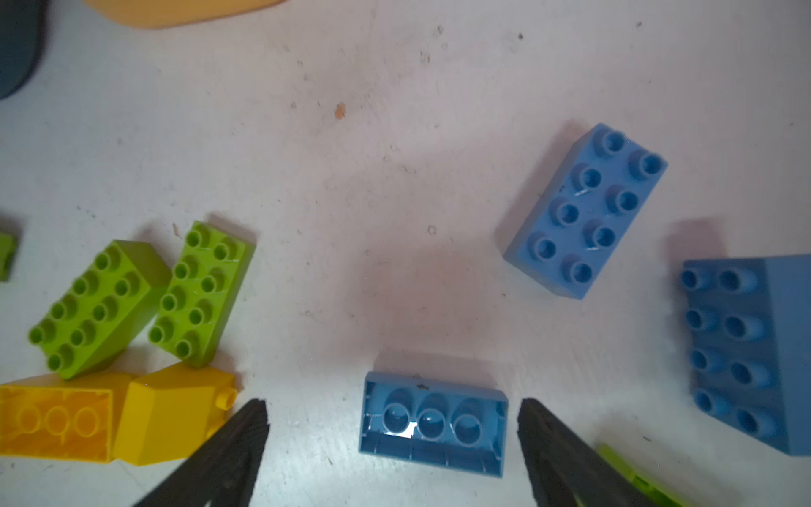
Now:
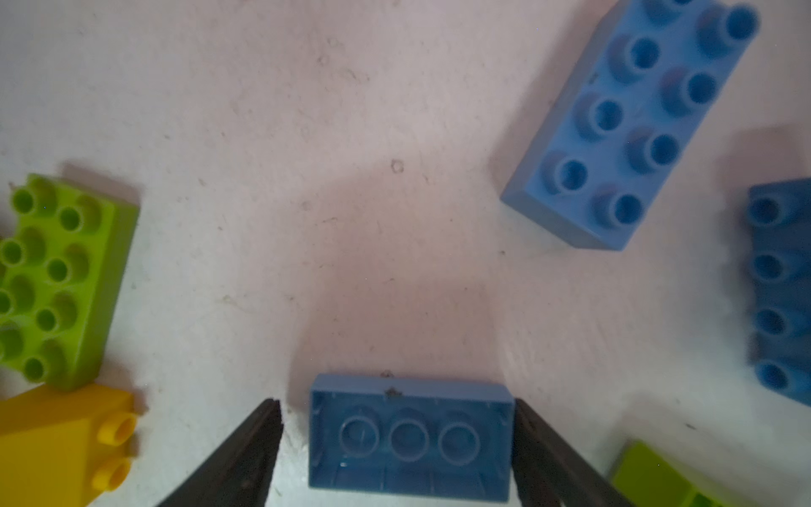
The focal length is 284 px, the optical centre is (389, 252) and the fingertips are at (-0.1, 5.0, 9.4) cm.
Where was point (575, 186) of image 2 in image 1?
[548, 256]
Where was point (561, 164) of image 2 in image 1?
[539, 242]
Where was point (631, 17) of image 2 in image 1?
[585, 153]
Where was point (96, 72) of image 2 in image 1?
[239, 158]
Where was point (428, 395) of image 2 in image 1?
[446, 391]
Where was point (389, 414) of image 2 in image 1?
[418, 404]
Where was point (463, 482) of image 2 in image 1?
[470, 460]
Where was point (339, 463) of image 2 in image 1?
[380, 437]
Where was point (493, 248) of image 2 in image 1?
[497, 291]
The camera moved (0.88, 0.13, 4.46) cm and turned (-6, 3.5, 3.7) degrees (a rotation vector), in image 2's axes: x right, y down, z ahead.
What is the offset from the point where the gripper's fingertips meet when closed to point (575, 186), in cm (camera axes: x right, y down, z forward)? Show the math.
In image 1: (548, 256)
Lens distortion: small
Corrected for the turn = (548, 256) rotated by (6, -3.5, -3.7) degrees = (526, 217)
Shift in x = 526 - 575 = -49 px
Pixels from centre = 526 - 389 = 137 px
Depth = (focal length × move right - pixels from centre × move ahead) / shift = (284 × 0.88 - 137 × 4.46) / (-49) = (249.92 - 611.02) / (-49) = -361.1 / (-49) = 7.4 cm
Right of the camera = (x - centre x) × depth / focal length = (575 - 389) × 7.4 / 284 = 4.8 cm
Down from the camera = (y - centre y) × depth / focal length = (186 - 252) × 7.4 / 284 = -1.7 cm
From the fingertips = (right, down, depth) - fingertips = (4.8, -1.7, 7.4) - (-0.1, 5.0, 9.4) = (4.9, -6.7, -2.0) cm
Would closing now pinch that exact spot? no
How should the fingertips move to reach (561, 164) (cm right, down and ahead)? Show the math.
In image 1: (539, 242)
Lens distortion: small
Corrected for the turn = (539, 242) rotated by (6, -3.5, -3.7) degrees = (517, 204)
Shift in x = 517 - 561 = -44 px
Pixels from centre = 517 - 389 = 128 px
Depth = (focal length × move right - pixels from centre × move ahead) / shift = (284 × 0.88 - 128 × 4.46) / (-44) = (249.92 - 570.88) / (-44) = -320.96 / (-44) = 7.3 cm
Right of the camera ≈ 4.5 cm
Down from the camera ≈ -2.1 cm
From the fingertips = (right, down, depth) - fingertips = (4.5, -2.1, 7.3) - (-0.1, 5.0, 9.4) = (4.6, -7.1, -2.1) cm
Would closing now pinch that exact spot? no
